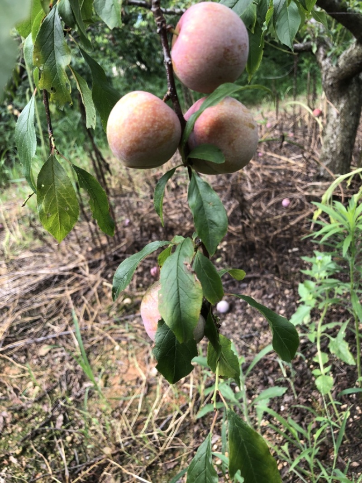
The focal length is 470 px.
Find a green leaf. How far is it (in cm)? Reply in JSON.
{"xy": [180, 292], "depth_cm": 34.1}
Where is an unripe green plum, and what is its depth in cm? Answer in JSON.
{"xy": [142, 130], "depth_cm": 32.9}
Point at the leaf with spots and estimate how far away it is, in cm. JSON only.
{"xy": [53, 59], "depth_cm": 36.4}
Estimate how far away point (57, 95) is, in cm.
38.1
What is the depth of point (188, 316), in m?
0.33
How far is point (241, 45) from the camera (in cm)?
32.8
